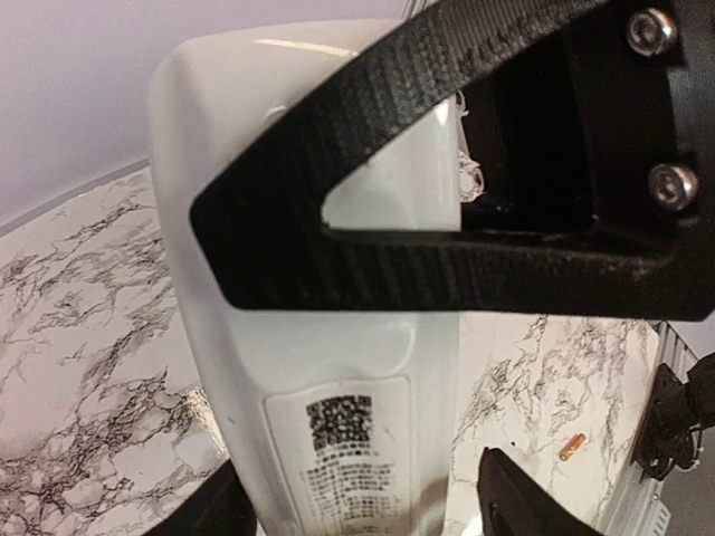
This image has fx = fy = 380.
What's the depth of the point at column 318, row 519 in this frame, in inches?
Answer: Around 3 inches.
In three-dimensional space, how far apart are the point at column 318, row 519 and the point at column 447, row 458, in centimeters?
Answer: Around 3 centimeters.
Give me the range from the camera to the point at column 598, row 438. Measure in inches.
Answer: Around 15 inches.
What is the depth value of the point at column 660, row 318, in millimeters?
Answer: Around 45 millimeters.
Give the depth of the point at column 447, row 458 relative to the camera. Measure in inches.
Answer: Around 3 inches.
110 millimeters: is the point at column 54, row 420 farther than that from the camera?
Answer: Yes.
